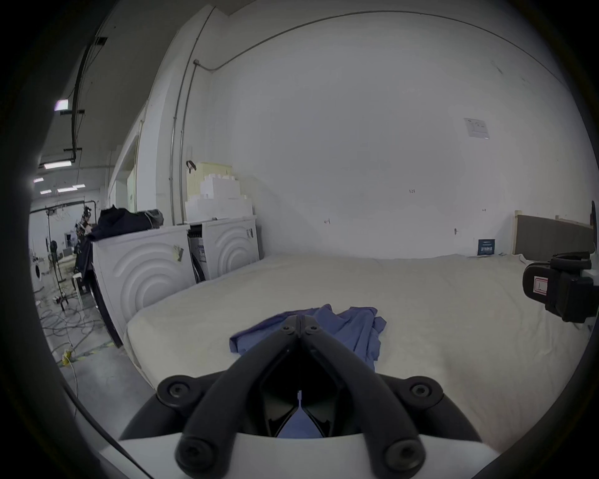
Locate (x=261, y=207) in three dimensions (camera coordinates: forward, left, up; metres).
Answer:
(1.571, 0.351, 0.298)

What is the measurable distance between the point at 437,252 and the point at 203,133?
106.29 inches

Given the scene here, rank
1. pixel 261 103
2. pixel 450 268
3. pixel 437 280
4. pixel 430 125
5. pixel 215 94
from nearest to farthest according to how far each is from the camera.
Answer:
pixel 437 280 → pixel 450 268 → pixel 430 125 → pixel 261 103 → pixel 215 94

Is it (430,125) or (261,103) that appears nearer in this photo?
(430,125)

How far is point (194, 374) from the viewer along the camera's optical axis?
0.934 feet

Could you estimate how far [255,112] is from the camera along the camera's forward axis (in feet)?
4.672

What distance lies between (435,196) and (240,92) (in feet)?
7.074

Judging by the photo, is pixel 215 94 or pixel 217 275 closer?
pixel 217 275

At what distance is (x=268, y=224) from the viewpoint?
1568 mm

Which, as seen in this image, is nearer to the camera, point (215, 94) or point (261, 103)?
point (261, 103)

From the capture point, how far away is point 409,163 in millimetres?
1010

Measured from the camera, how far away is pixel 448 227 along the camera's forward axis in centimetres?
96.0

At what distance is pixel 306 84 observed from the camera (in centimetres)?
117.3

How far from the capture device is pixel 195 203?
982mm

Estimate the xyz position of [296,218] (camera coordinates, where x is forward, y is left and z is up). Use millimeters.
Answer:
(1443, 26, 178)

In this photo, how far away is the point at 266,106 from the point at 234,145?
1.706ft

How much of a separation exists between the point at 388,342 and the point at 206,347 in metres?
0.488

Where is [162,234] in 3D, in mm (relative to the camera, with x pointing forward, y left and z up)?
(716, 691, 31)

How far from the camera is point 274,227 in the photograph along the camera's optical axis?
1.547m

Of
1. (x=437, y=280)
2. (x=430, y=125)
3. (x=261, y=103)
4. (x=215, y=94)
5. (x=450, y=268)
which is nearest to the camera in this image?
(x=437, y=280)

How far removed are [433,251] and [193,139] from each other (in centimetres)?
261.8

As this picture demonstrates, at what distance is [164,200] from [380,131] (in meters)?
2.017

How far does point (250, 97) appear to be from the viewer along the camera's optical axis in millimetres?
1413
